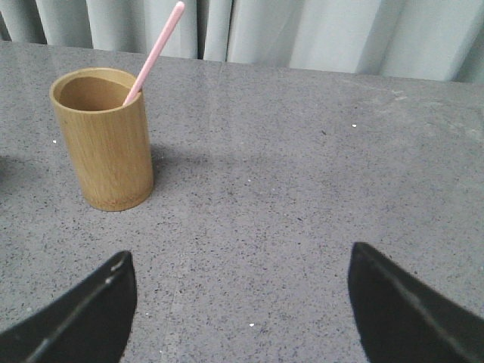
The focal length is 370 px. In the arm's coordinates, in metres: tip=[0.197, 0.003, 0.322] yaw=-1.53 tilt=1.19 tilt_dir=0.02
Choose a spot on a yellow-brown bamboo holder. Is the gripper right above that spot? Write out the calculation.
Yellow-brown bamboo holder: at (104, 140)
Going straight down, the gripper lands: below the image
Error right in the image ~ -0.122 m
Error up in the image ~ 0.203 m
Image right, in the arm's axes = (cos(yaw), sin(yaw)) = (cos(-1.53), sin(-1.53)) = (0.041, -0.999)
Image up, in the arm's axes = (-sin(yaw), cos(yaw)) = (0.999, 0.041)
Move = error right * image right + error up * image up = -0.122 * (0.041, -0.999) + 0.203 * (0.999, 0.041) = (0.198, 0.130) m
Goal = tip + move = (0.197, 0.003) + (0.198, 0.130) = (0.395, 0.133) m
Length of the move = sqrt(0.198**2 + 0.130**2) = 0.237 m
Lined up (within 0.02 m)? 0.237 >= 0.02, so no
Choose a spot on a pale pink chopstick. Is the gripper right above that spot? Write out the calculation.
Pale pink chopstick: at (155, 52)
Going straight down, the gripper lands: below the image
Error right in the image ~ -0.073 m
Error up in the image ~ 0.240 m
Image right, in the arm's axes = (cos(yaw), sin(yaw)) = (cos(-1.53), sin(-1.53)) = (0.041, -0.999)
Image up, in the arm's axes = (-sin(yaw), cos(yaw)) = (0.999, 0.041)
Move = error right * image right + error up * image up = -0.073 * (0.041, -0.999) + 0.240 * (0.999, 0.041) = (0.237, 0.083) m
Goal = tip + move = (0.197, 0.003) + (0.237, 0.083) = (0.434, 0.086) m
Length of the move = sqrt(0.237**2 + 0.083**2) = 0.251 m
Lined up (within 0.02 m)? 0.251 >= 0.02, so no
